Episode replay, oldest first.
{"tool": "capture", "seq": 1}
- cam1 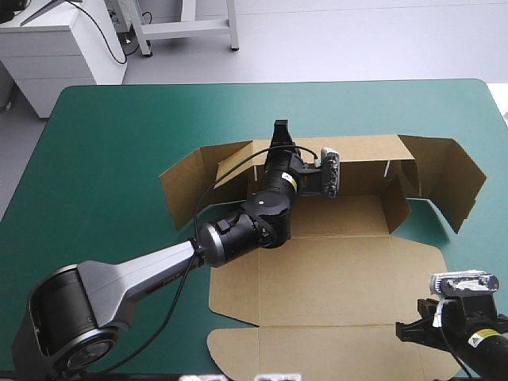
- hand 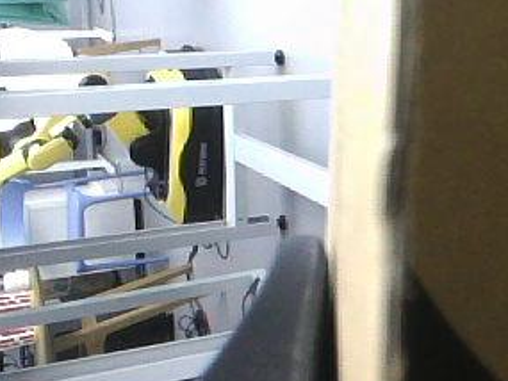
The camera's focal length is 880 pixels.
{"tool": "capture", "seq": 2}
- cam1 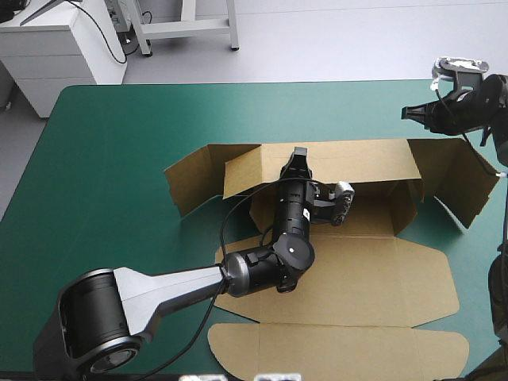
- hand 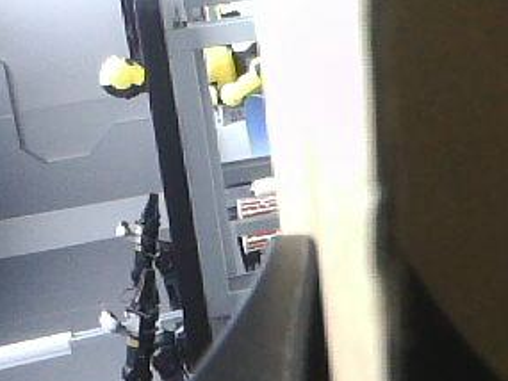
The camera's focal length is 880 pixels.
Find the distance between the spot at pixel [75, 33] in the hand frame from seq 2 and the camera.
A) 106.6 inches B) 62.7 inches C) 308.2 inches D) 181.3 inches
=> D
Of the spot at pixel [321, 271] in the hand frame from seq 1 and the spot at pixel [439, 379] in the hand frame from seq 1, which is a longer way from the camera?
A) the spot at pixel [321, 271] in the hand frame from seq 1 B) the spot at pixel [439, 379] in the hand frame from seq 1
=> A
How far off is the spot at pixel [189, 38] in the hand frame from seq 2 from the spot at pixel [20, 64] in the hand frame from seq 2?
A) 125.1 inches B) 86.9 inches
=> A
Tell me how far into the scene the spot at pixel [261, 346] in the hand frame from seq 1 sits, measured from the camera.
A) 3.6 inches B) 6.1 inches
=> A
